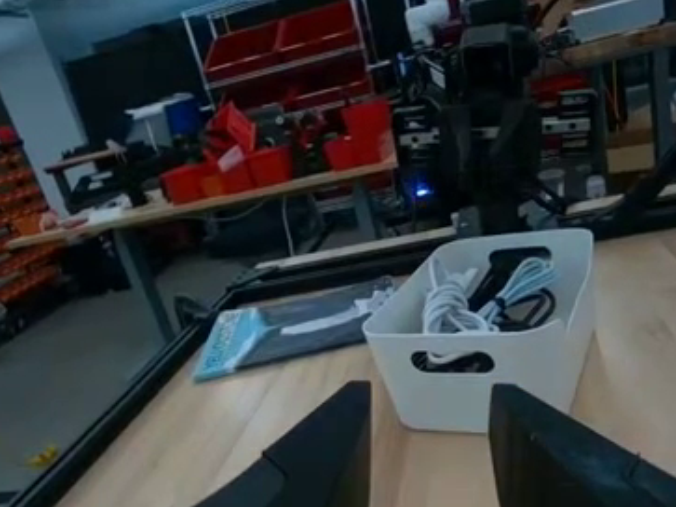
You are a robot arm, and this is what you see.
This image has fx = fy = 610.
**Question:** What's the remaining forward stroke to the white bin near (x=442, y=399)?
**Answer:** Around 0.269 m to go.

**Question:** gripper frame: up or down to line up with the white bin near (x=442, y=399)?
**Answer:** You'd move down.

